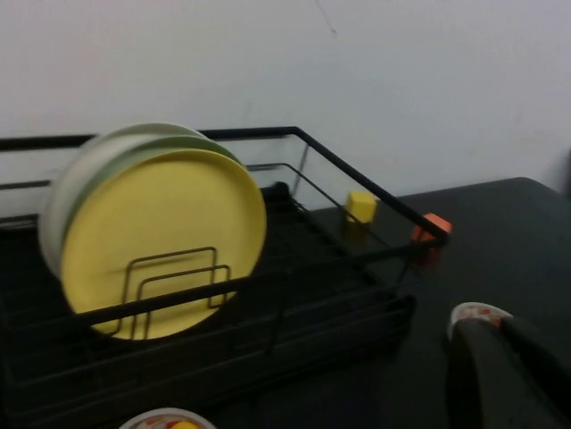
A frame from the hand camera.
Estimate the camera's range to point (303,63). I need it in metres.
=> 0.725 metres
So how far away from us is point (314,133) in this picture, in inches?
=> 31.4 inches
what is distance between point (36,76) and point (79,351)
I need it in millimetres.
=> 289 millimetres
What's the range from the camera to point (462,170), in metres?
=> 1.027 metres
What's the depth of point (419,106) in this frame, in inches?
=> 34.6 inches
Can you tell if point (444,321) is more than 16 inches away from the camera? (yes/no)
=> yes
